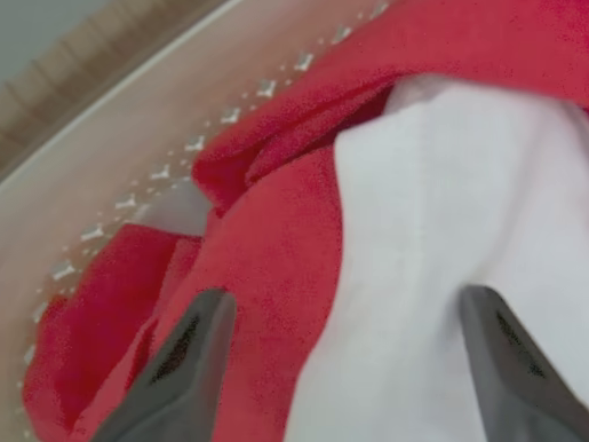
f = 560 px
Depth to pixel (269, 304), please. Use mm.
110 mm or so.

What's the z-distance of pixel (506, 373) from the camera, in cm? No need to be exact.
8 cm.

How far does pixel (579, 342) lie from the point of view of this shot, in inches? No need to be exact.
Roughly 4 in.

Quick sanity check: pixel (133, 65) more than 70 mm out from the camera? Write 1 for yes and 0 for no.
1

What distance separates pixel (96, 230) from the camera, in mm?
Around 161 mm.

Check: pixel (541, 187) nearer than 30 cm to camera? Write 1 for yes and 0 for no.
1

